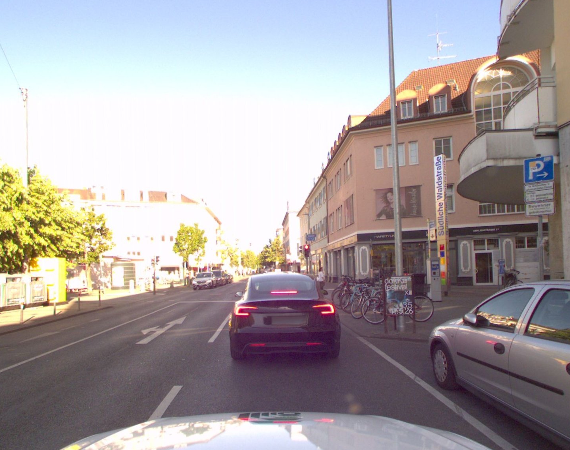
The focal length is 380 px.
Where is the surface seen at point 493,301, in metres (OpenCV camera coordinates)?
(2.10, 0.78, 3.94)

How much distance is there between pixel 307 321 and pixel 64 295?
1829cm

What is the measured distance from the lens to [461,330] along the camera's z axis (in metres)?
4.31

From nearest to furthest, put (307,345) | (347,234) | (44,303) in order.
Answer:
(307,345) → (44,303) → (347,234)

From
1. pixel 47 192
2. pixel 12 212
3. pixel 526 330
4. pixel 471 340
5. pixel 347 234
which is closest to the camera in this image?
pixel 526 330

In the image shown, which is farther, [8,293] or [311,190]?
[311,190]

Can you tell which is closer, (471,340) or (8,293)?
(471,340)

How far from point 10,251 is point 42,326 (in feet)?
21.4

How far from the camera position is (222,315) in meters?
12.3

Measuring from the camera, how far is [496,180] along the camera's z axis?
11005 mm

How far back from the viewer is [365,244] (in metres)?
27.5

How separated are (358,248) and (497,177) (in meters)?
17.3

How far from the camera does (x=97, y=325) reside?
36.7 feet

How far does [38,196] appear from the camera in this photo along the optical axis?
19.4 m

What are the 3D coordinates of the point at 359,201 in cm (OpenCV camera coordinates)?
(520, -156, 2796)

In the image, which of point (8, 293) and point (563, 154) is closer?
point (563, 154)

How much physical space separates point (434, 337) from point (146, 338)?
6.24 meters

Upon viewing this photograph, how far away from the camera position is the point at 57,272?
18882 mm

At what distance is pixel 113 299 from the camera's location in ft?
77.8

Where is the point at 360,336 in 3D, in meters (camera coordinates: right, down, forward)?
(1.61, 2.39, 8.16)

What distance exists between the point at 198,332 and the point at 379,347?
14.3ft

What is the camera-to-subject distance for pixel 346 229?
1242 inches

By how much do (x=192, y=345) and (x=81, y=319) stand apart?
8.51 metres
